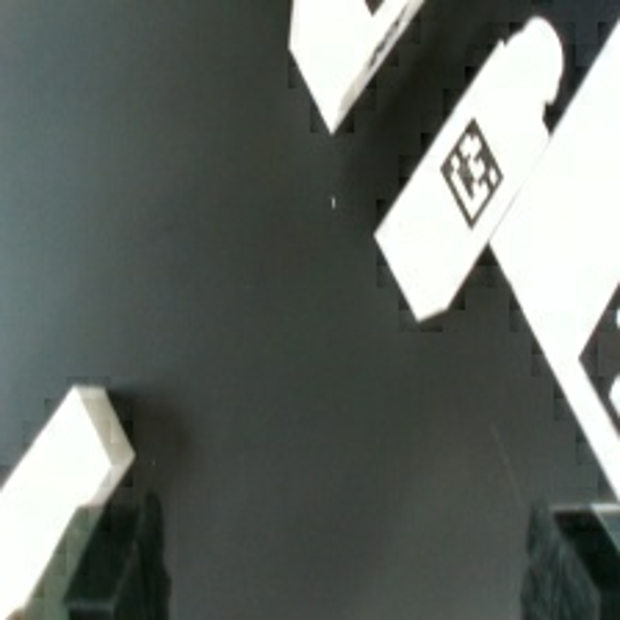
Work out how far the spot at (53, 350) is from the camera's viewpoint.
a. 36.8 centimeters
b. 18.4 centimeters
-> b
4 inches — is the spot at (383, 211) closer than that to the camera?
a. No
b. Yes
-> a
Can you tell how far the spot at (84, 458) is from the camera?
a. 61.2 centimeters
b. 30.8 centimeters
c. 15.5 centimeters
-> c
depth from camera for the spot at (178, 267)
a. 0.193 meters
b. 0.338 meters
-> a
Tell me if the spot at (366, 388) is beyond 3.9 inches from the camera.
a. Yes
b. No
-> a
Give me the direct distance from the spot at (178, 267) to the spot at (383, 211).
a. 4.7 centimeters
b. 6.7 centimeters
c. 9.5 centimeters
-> c
